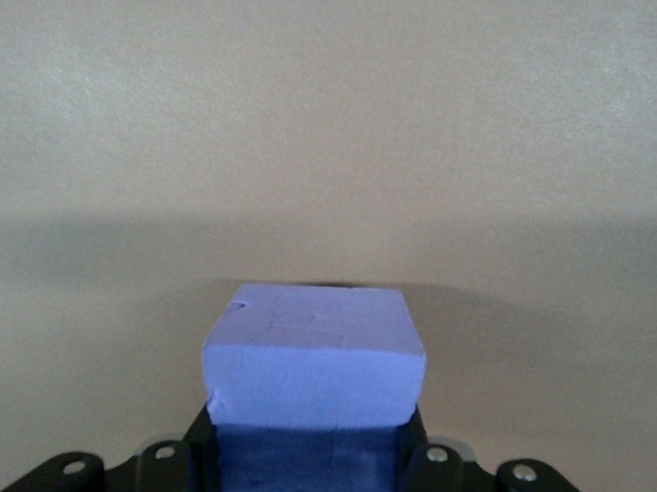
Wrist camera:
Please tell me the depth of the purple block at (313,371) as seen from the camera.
It's roughly 12 cm from the lens.
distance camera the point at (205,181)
Its depth is about 21 cm.
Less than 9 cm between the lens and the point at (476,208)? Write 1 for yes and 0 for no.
0
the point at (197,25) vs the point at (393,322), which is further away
The point at (197,25) is the more distant one.
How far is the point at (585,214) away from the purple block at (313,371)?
Around 15 cm, point to point.
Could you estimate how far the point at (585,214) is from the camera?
20 cm from the camera.
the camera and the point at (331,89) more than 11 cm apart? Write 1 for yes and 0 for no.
1
